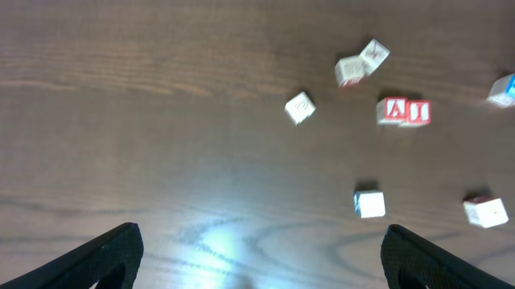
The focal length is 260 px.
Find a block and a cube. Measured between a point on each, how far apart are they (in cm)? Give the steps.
Block: at (299, 107), depth ≈ 36.1 cm
Cube: at (485, 211), depth ≈ 33.7 cm
Offset in the image plane ≈ 27.6 cm
Depth offset = 36.1 - 33.7 = 2.4 cm
Straight-line distance = √(offset in the image plane² + depth offset²) = √(27.6² + 2.4²) = 27.7 cm
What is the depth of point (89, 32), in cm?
42.3
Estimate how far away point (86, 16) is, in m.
0.43
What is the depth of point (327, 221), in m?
0.38
